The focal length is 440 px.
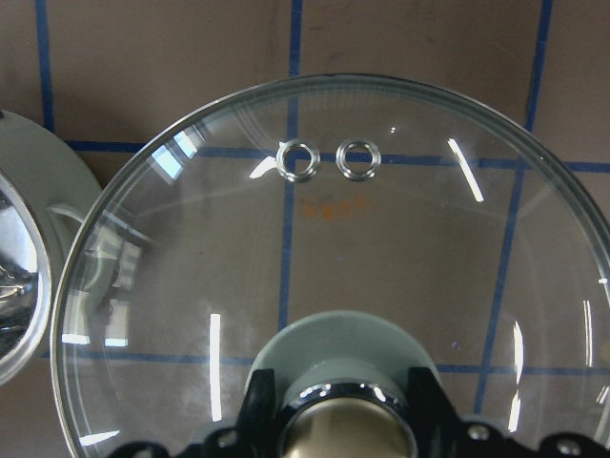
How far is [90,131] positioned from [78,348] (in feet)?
1.00

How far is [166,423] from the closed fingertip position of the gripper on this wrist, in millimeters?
118

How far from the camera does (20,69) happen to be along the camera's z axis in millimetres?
430

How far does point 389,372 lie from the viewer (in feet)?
0.49

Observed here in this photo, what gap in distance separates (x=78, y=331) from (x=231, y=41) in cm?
31.8

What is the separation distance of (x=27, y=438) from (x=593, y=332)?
0.61 m

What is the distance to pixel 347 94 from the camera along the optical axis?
7.99 inches

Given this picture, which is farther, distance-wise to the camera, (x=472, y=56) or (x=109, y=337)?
(x=472, y=56)

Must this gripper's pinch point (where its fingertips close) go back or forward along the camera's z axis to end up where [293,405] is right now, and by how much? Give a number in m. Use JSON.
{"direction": "back", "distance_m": 0.025}

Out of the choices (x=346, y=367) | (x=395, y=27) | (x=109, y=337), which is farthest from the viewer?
(x=395, y=27)

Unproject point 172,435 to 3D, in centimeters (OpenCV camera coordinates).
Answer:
(-7.2, 10.9, 22.9)

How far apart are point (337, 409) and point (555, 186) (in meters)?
0.15

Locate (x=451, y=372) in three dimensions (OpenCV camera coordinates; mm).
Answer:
(147, 153, 459)

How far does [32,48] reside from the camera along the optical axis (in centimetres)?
42.5

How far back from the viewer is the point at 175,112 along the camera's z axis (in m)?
0.44

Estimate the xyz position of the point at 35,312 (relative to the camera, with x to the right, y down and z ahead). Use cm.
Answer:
(-22.6, 7.1, 36.1)

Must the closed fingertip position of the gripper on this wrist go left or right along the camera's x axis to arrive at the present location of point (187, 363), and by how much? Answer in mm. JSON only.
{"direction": "left", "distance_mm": 79}

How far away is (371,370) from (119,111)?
0.40 m

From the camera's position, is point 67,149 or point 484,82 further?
point 484,82

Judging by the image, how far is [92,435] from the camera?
20.6 cm

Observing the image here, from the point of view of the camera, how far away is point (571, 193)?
0.21 m

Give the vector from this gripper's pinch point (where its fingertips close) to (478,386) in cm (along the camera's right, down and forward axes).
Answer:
(17.2, 11.5, 31.9)

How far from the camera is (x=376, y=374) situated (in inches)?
5.69

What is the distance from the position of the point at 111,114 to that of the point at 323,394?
404 mm

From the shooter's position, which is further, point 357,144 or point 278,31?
point 278,31

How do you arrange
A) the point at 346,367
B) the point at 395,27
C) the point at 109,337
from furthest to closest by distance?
the point at 395,27, the point at 109,337, the point at 346,367

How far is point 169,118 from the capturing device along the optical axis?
0.44 metres
